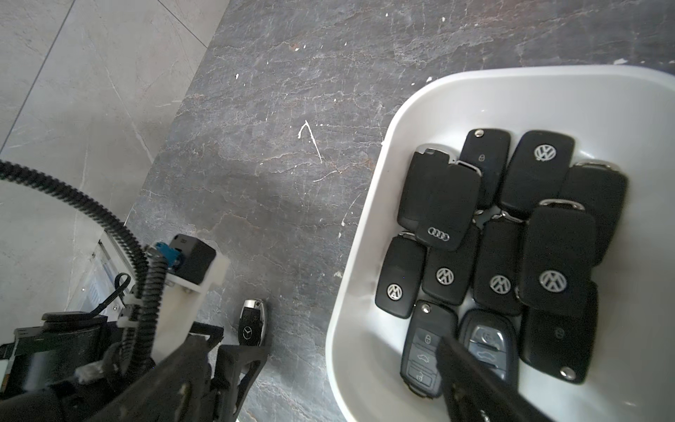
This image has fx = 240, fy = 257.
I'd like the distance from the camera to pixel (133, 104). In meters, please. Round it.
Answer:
0.50 meters.
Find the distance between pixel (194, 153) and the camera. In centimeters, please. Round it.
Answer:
44 centimeters.
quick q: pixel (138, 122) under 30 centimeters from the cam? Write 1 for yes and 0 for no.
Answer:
0
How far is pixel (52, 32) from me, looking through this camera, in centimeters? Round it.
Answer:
40 centimeters.
